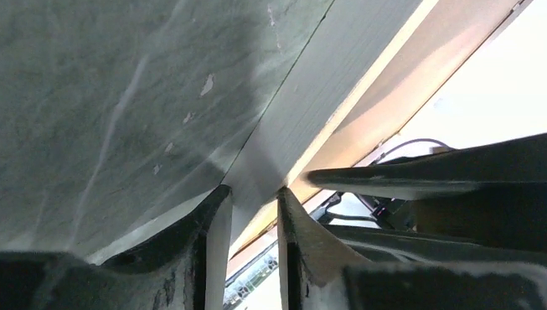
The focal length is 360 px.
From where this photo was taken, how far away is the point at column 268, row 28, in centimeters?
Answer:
8.8 cm
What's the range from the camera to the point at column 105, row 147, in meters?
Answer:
0.077 m
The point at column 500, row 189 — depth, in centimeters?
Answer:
15.1 cm
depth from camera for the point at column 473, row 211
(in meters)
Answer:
0.167 m
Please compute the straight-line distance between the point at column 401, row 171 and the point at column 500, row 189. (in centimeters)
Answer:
4.1 cm
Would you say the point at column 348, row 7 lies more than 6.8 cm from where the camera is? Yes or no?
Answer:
yes
